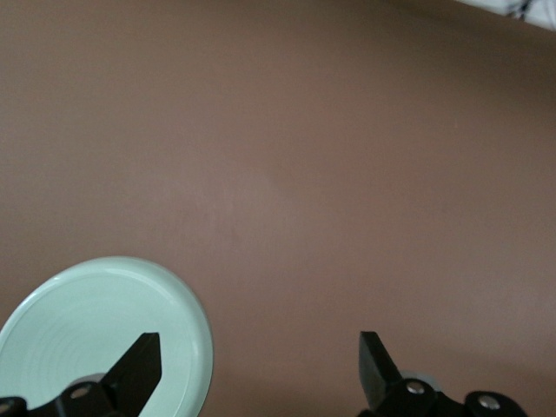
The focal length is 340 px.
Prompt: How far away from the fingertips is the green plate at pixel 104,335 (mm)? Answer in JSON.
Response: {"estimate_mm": 196}

